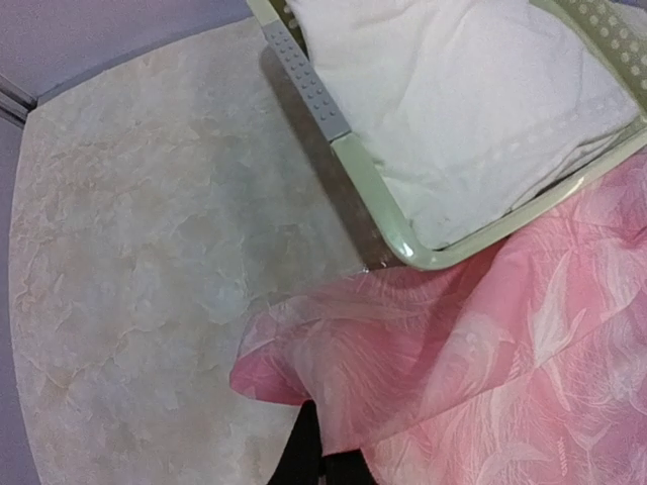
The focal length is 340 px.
Q1. Pixel (342, 146) further away than pixel (582, 43)? True or false?
A1. False

Q2. Where along the depth axis is pixel (434, 191), counting from the camera? Give it in cm. Roughly is fine. Digits only.
A2. 18

Q3. Where along the depth axis is pixel (95, 195), counting from the camera? Give it in cm. Roughly is fine. Digits only.
A3. 24

Q4. Going by depth from the camera, is pixel (247, 104) the nearer one relative to pixel (503, 152)? True or false?
A4. False

